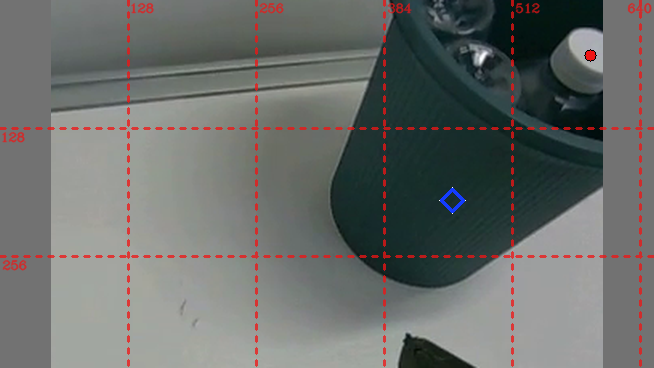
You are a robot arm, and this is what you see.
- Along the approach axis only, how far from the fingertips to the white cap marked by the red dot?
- about 27.9 centimeters
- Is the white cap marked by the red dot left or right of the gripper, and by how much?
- right by 23.2 centimeters
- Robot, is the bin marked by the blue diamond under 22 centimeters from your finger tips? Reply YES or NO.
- NO
